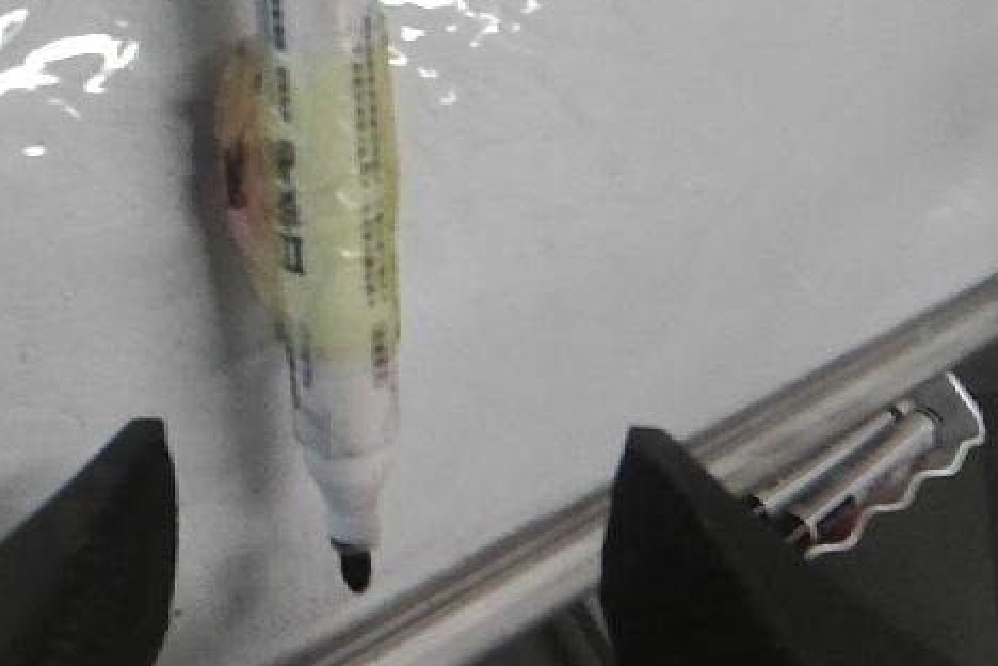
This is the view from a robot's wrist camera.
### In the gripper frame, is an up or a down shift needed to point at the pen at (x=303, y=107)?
up

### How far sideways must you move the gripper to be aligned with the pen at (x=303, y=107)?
1 cm to the left

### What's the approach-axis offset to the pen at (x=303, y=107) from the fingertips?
roughly 3 cm

